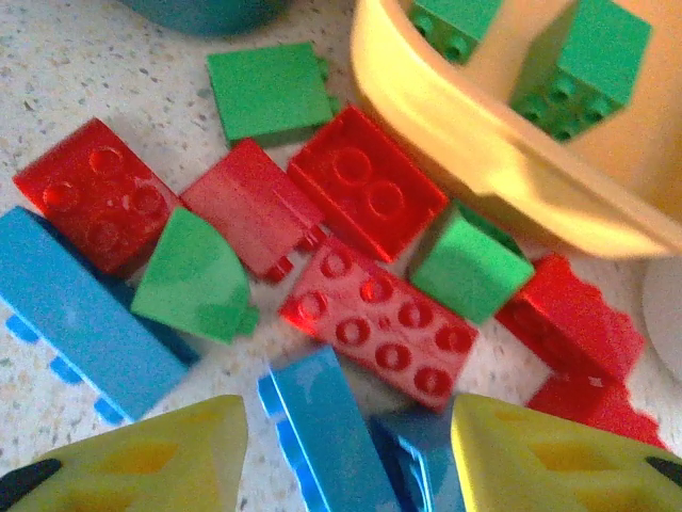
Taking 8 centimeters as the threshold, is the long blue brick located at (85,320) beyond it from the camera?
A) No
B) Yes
B
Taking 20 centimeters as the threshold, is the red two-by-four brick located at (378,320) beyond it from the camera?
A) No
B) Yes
A
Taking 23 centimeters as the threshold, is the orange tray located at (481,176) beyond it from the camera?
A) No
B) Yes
A
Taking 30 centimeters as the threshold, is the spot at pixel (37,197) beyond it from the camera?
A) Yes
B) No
B
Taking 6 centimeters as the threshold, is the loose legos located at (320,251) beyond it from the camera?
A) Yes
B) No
A
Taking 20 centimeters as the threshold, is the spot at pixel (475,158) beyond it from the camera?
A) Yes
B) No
B
